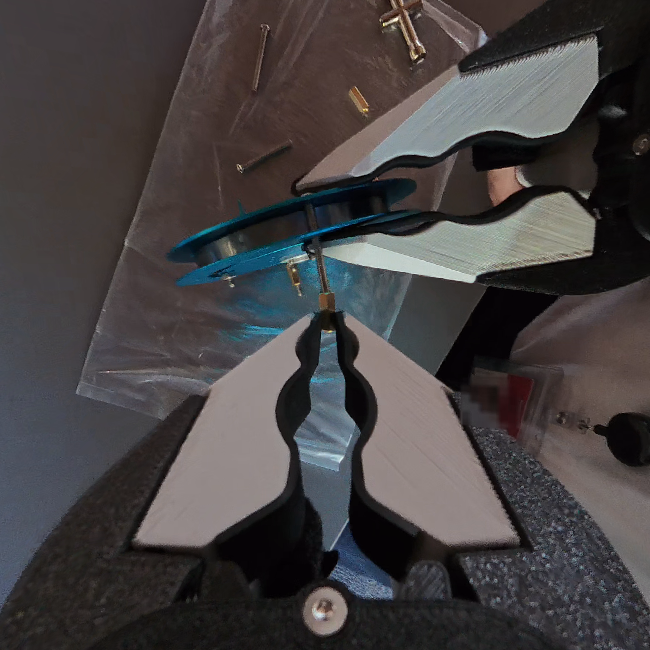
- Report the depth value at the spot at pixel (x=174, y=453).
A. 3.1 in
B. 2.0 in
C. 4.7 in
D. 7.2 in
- A
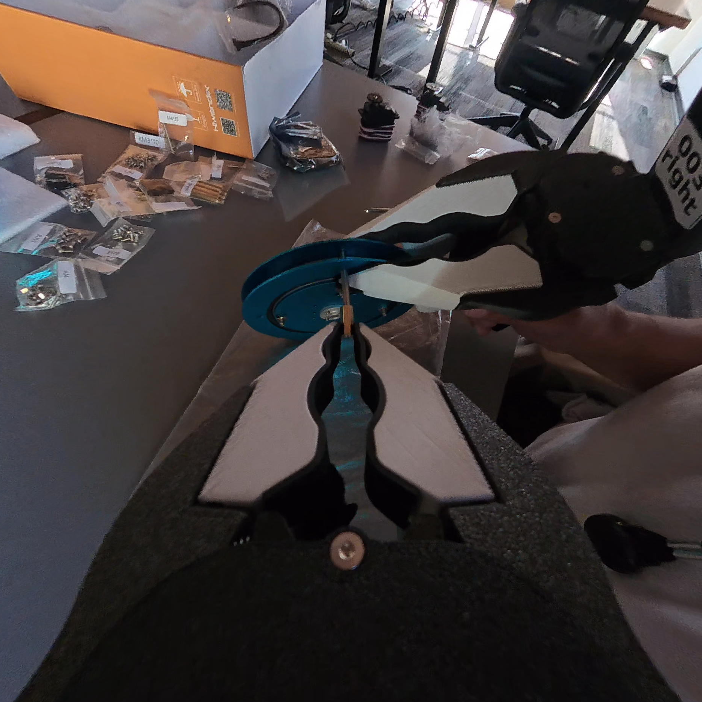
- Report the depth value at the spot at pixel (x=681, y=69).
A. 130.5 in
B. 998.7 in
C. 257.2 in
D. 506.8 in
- A
